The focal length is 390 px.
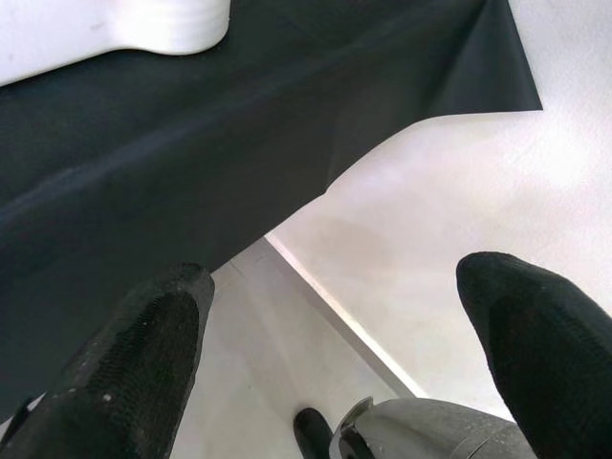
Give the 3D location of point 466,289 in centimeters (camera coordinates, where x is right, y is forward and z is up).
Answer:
(3.7, 9.6, -1.4)

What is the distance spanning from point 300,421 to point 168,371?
784 millimetres

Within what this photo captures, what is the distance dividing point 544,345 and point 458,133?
376 millimetres

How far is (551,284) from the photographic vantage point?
7.7 cm

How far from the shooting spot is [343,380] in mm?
834

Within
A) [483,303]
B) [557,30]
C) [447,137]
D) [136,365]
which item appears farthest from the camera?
[447,137]

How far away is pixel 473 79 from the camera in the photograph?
34.8 centimetres

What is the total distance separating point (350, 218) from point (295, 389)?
0.407 m

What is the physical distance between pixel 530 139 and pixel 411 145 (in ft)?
0.416

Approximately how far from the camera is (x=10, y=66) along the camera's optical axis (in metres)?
0.203

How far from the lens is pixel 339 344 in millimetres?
863

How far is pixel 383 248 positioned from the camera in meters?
0.603

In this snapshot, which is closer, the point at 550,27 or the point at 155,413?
the point at 155,413

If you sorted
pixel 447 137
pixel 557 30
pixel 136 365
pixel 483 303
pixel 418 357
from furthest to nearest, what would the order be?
1. pixel 418 357
2. pixel 447 137
3. pixel 557 30
4. pixel 483 303
5. pixel 136 365

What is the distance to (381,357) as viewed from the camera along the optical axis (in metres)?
0.794

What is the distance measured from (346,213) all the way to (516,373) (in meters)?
0.547

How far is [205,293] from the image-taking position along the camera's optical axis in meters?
0.094

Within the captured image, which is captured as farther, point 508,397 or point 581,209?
point 581,209

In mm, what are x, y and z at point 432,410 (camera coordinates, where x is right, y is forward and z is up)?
(102, 335, -152)

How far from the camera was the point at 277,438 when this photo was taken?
0.769 m

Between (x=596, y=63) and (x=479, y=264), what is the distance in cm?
30.5

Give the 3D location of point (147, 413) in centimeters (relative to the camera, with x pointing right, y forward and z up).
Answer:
(-2.7, 6.4, -2.9)

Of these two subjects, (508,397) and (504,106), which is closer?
(508,397)
